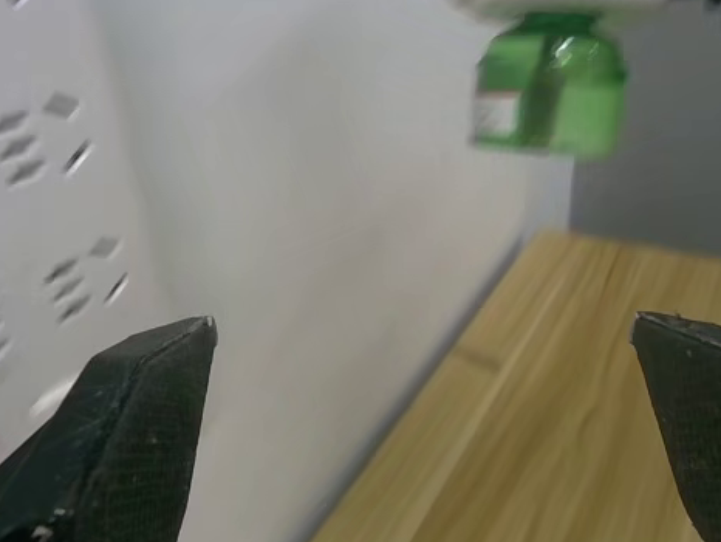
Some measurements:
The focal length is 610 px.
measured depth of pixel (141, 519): 7.0 cm
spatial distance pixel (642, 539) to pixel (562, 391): 12.4 cm
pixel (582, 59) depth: 15.9 cm
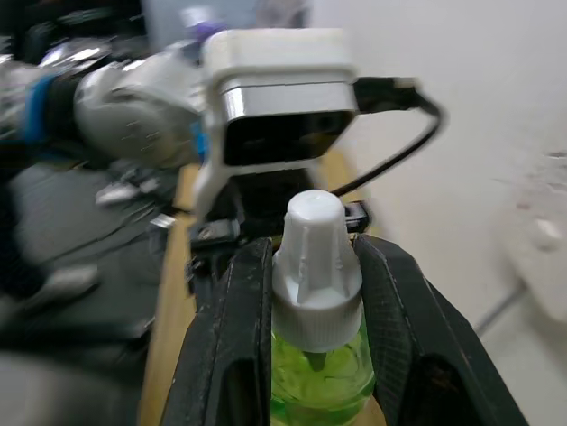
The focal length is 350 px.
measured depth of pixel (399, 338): 6.5 cm
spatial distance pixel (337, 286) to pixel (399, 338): 2.4 cm
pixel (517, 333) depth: 27.4 cm
